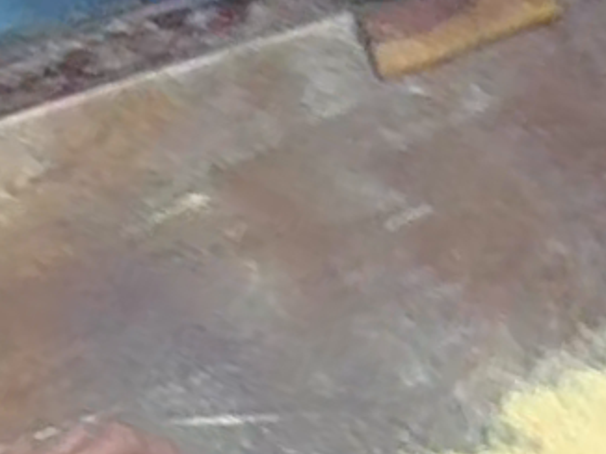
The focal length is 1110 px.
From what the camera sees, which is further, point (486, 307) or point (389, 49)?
point (389, 49)

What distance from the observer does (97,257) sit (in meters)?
0.607

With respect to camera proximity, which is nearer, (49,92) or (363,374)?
(363,374)

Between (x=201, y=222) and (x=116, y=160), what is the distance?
0.215 feet

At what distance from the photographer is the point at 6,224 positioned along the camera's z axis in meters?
0.621

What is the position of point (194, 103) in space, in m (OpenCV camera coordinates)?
(-0.064, -0.073, 0.665)

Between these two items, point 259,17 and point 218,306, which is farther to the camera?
point 259,17

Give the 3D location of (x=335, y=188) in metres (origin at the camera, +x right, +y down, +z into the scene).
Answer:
(0.019, -0.022, 0.633)

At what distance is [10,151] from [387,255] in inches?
8.75

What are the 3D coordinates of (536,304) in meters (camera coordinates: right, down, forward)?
(0.127, 0.042, 0.599)

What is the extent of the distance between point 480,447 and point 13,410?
0.773 feet

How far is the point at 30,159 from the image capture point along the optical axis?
2.102 ft

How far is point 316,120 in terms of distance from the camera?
0.658 metres

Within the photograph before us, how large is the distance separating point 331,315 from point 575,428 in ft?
0.461

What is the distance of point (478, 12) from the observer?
68.6 centimetres

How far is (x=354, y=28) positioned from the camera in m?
0.678

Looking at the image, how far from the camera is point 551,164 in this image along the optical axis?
639 mm

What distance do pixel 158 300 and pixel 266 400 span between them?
79 mm

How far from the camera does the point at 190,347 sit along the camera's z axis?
584 millimetres

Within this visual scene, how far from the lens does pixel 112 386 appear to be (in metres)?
0.571

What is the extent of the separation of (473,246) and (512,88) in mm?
110
